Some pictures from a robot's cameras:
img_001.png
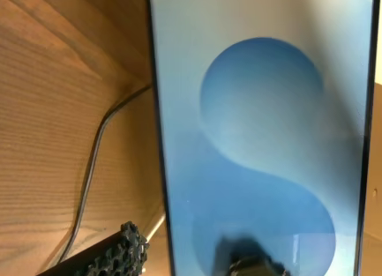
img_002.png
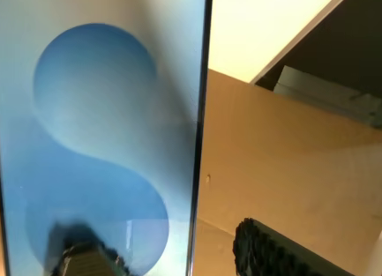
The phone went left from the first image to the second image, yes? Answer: Yes.
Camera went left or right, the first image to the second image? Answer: Right.
